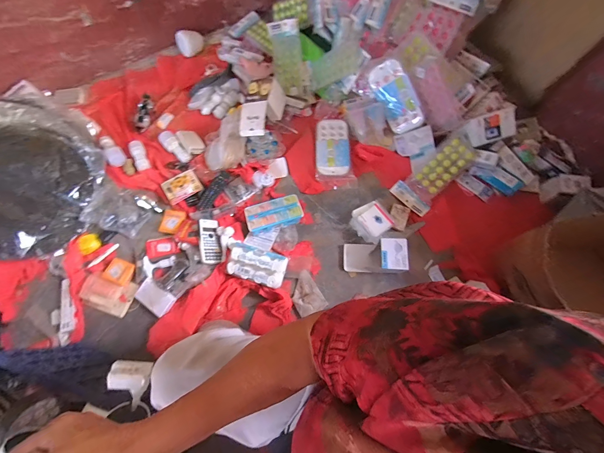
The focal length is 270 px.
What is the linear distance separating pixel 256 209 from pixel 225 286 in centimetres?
27.2

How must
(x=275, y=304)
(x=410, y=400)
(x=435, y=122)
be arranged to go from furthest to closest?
(x=435, y=122), (x=275, y=304), (x=410, y=400)

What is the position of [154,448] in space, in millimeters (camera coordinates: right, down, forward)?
(-132, 198, 244)

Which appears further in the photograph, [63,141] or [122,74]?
[122,74]

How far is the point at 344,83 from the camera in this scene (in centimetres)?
102.8

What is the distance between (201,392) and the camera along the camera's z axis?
0.269 m

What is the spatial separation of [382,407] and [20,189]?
1.237 m

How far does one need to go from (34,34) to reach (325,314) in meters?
1.522

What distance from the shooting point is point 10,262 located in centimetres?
89.7

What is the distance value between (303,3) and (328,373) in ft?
4.423

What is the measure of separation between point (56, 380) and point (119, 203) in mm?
589

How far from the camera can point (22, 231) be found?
872 mm

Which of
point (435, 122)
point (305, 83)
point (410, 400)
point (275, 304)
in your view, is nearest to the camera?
point (410, 400)

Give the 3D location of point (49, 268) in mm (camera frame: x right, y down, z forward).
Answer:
(-851, 140, 919)

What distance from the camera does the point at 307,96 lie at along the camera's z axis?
1.126m

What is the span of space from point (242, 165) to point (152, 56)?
2.360 feet

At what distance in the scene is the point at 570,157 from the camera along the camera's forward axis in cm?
101.0

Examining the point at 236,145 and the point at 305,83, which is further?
the point at 305,83

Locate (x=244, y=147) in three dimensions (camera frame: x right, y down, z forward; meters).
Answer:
(-0.216, -0.296, 1.014)

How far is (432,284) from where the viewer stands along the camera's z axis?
11.46 inches

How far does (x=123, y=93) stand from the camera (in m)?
1.191

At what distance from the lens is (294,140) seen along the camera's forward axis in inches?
41.49

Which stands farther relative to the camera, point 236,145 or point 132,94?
point 132,94
